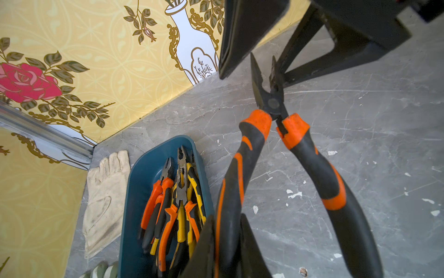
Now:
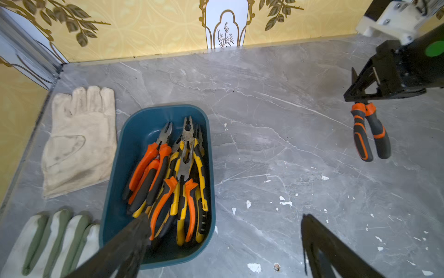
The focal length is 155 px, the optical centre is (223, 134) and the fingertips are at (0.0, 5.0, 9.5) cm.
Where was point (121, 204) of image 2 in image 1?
[136, 244]
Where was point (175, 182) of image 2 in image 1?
[175, 208]
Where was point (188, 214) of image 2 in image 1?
[194, 236]
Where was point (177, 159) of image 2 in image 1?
[176, 187]
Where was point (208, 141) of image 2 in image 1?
[196, 160]
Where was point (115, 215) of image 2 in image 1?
[133, 256]
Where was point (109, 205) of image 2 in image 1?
[124, 247]
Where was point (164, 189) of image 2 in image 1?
[166, 218]
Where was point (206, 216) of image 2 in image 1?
[210, 233]
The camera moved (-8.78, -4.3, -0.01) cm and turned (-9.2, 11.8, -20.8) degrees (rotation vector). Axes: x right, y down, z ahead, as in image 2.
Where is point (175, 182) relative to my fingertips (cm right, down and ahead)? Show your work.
Match in image 1: (175, 208)
Lens distortion: small
With the camera's turn undone = (175, 208) rotated by (9.2, -11.8, 20.8) degrees = (121, 158)
Shift in x = 121 - 175 = -54 px
Pixels from centre = 121 - 223 = -102 px
Depth = (focal length * move right - pixels from centre * move ahead) / shift = (155 * (-8.78) - (-102) * (-0.01)) / (-54) = (-1360.9 - 1.02) / (-54) = -1361.92 / (-54) = 25.2 cm
Right of the camera ~ -7.8 cm
Down from the camera ~ 7.3 cm
From the fingertips = (right, down, depth) - fingertips = (-7.8, 7.3, 25.2) - (0.0, 5.0, 9.5) = (-7.8, 2.3, 15.7) cm
Between the fingers? no
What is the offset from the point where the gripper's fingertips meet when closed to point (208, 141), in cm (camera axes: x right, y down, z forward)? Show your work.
Match in image 1: (196, 160)
Lens distortion: small
With the camera's turn undone = (196, 160) rotated by (9.2, -11.8, 20.8) degrees = (159, 118)
Shift in x = 159 - 208 = -49 px
Pixels from centre = 159 - 223 = -64 px
Depth = (focal length * move right - pixels from centre * move ahead) / shift = (155 * (-8.78) - (-64) * (-0.01)) / (-49) = (-1360.9 - 0.64) / (-49) = -1361.54 / (-49) = 27.8 cm
Right of the camera = (x - centre x) * depth / focal length = (208 - 223) * 27.8 / 155 = -2.7 cm
Down from the camera = (y - centre y) * depth / focal length = (141 - 134) * 27.8 / 155 = 1.3 cm
From the fingertips = (right, down, depth) - fingertips = (-2.7, 1.3, 27.8) - (0.0, 5.0, 9.5) = (-2.7, -3.7, 18.3) cm
Between the fingers? no
